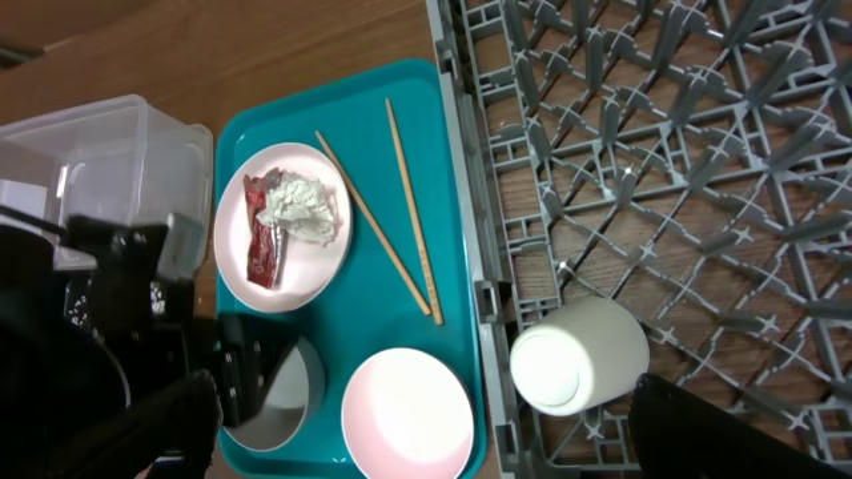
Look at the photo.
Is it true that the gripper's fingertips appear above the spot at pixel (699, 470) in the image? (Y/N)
Y

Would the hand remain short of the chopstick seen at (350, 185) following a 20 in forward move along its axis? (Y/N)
N

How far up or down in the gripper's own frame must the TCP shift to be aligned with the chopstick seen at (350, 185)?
2.7 in down

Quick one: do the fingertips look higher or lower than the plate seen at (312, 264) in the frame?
lower

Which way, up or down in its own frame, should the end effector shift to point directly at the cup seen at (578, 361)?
down

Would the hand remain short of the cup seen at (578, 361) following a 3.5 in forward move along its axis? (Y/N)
Y

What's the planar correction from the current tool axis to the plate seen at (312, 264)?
4.8 in left, then 5.8 in down

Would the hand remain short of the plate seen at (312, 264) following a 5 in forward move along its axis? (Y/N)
Y

